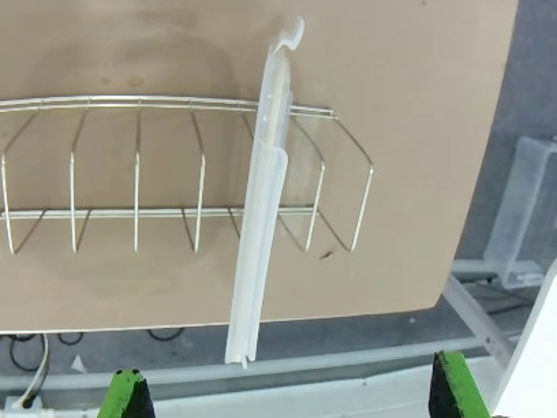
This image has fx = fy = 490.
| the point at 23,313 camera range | 15.7 in. |
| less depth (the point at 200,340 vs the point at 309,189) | The point at 309,189. |
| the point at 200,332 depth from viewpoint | 62.3 in. |
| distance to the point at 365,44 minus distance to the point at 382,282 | -4.2 in. |
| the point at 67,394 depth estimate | 58.8 in. |
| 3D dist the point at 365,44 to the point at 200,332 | 53.5 in. |
